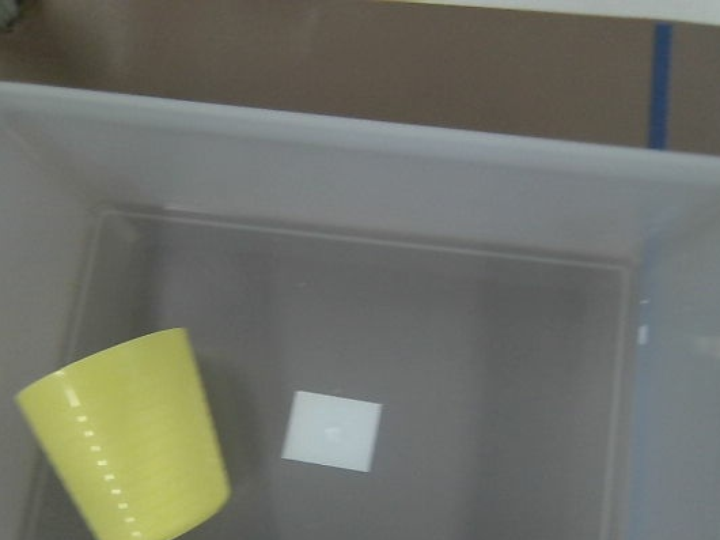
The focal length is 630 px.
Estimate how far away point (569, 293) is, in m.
0.34
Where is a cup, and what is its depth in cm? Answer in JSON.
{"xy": [121, 425], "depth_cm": 26.9}
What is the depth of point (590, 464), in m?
0.33
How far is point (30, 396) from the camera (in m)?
0.28
